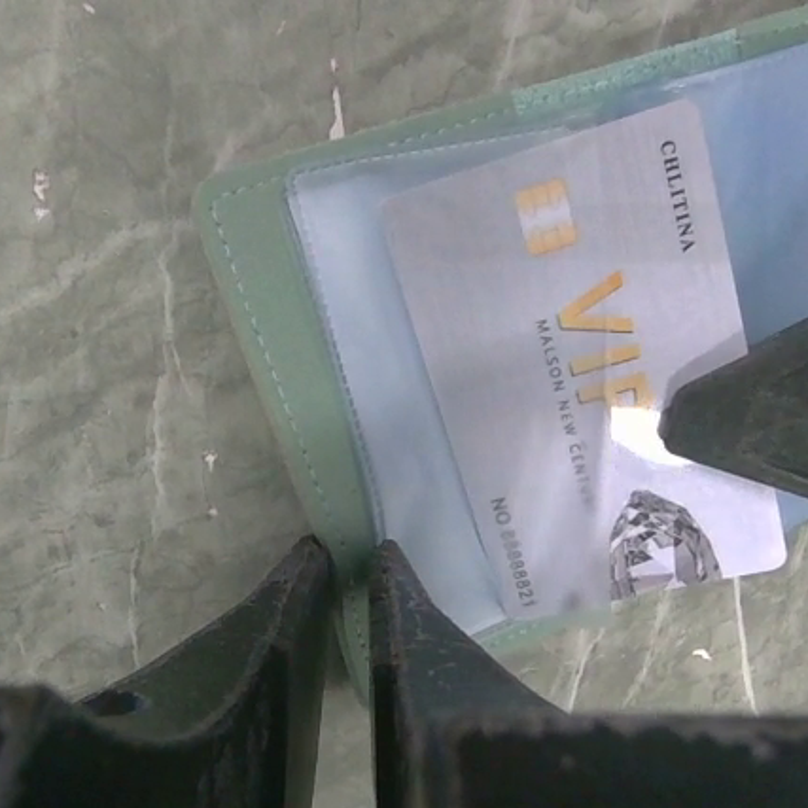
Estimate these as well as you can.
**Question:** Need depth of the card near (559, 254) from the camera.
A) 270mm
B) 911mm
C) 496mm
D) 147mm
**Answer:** D) 147mm

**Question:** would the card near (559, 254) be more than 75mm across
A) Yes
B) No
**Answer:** B) No

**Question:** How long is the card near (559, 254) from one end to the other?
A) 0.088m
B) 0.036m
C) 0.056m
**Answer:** A) 0.088m

